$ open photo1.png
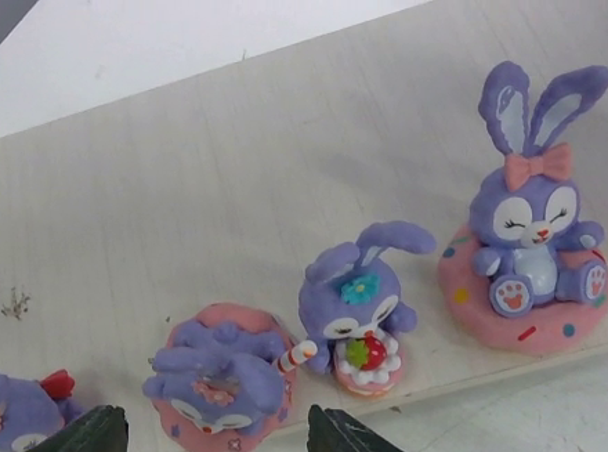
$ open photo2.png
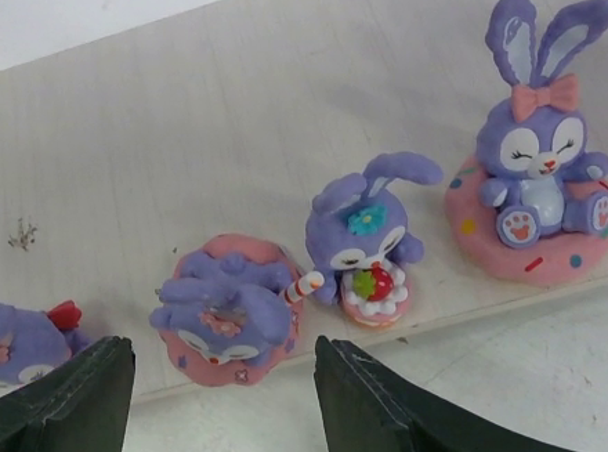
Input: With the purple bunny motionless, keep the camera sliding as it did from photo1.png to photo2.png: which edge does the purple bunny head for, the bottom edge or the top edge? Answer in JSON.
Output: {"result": "the top edge"}
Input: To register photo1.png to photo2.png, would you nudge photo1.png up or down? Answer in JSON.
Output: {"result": "up"}
